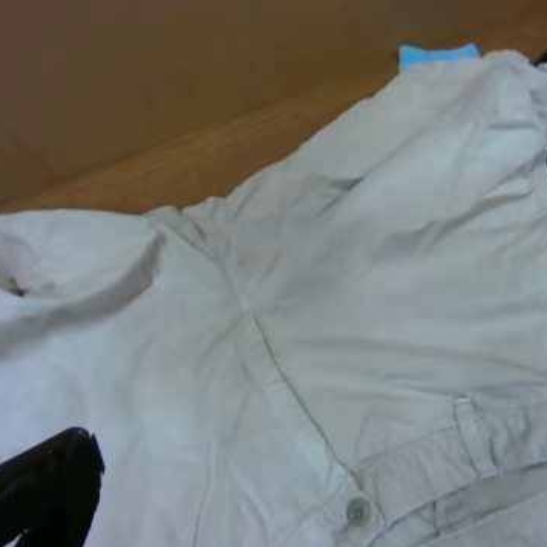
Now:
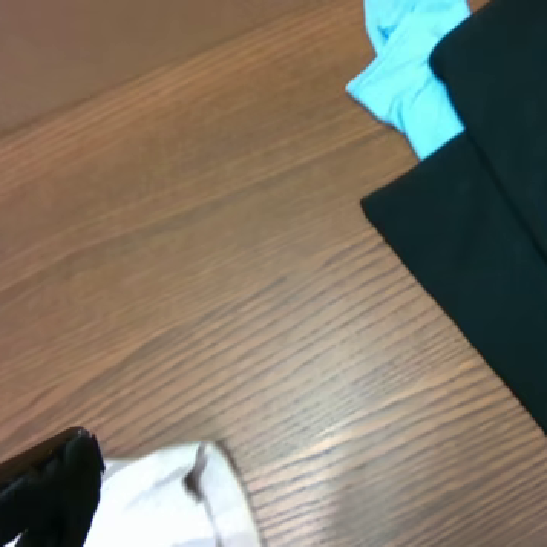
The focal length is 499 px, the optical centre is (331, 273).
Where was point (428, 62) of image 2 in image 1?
hidden
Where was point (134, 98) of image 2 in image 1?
[179, 155]
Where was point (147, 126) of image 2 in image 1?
[191, 181]
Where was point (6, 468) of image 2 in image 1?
on the gripper
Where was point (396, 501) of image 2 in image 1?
out of view
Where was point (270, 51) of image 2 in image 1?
[309, 116]
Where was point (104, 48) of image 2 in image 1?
[157, 108]
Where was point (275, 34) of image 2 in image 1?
[314, 101]
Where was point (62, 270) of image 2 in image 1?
hidden
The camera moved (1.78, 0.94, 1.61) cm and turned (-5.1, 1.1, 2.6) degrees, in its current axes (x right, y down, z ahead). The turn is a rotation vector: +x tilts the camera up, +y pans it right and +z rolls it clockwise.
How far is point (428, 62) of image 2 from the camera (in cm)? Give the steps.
Match in image 1: hidden, so can't triangulate
Depth by eye ~ 43.6 cm
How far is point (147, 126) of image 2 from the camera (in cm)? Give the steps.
Match in image 1: (191, 181)
Lens distortion: small
Corrected for the turn = (191, 181) rotated by (5.1, -1.1, -2.6) degrees = (172, 140)
Shift in x = 172 - 147 = 25 px
Pixels from centre = 172 - 331 = -159 px
Depth = (focal length * move right - pixels from centre * move ahead) / shift = (499 * 1.78 - (-159) * 1.61) / 25 = (888.22 - (-255.99)) / 25 = 1144.21 / 25 = 45.8 cm
